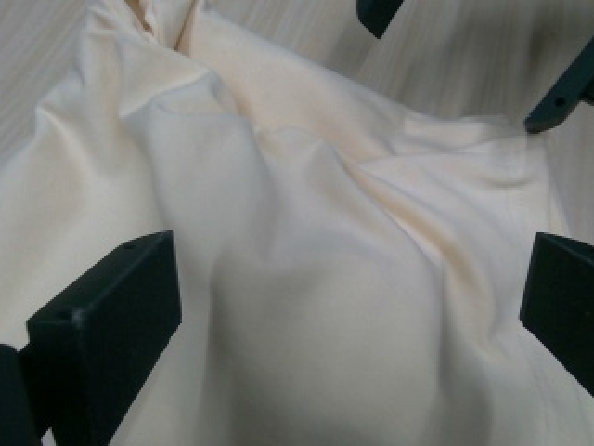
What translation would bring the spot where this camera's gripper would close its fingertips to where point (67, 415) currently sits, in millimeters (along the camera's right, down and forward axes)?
(-51, 22, -49)

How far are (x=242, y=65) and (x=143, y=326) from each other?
13.2 centimetres

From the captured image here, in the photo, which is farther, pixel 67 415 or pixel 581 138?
pixel 581 138

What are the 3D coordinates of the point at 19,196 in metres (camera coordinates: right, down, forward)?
(-0.119, -0.012, 0.178)

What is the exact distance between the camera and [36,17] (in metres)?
0.234

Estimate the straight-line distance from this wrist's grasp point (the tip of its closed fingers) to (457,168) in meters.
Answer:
0.089

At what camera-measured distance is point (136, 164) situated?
0.582ft

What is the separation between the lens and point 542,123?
136 millimetres

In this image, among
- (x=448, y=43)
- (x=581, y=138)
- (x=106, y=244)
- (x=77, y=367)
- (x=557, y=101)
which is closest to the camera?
(x=77, y=367)

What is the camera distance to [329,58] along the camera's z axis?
0.742 feet

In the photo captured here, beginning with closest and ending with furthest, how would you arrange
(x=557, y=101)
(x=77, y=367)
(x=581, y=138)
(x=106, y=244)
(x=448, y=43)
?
(x=77, y=367) → (x=557, y=101) → (x=106, y=244) → (x=581, y=138) → (x=448, y=43)

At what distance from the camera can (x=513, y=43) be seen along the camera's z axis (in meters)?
0.232

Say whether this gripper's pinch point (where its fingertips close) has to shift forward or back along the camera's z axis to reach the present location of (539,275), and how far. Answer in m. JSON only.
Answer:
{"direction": "back", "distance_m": 0.024}

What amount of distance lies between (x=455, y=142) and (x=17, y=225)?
19.7 centimetres

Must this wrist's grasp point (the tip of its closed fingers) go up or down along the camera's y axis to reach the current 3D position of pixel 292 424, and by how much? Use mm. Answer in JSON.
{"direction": "down", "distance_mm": 61}

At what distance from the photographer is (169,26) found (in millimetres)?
173

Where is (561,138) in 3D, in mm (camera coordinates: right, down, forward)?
(136, -43, 200)

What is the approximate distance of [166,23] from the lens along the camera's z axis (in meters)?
0.172

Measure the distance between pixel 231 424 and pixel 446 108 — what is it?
180 mm

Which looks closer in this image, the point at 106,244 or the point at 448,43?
the point at 106,244

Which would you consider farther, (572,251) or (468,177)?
(468,177)

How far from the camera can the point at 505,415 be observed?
13.7 cm

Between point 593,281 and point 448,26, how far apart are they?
213 millimetres

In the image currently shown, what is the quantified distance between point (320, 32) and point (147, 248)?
20.0 cm

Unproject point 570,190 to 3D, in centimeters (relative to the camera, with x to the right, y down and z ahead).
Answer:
(13.1, -1.6, 18.5)

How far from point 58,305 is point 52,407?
0.051 ft

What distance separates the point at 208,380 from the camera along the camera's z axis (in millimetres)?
145
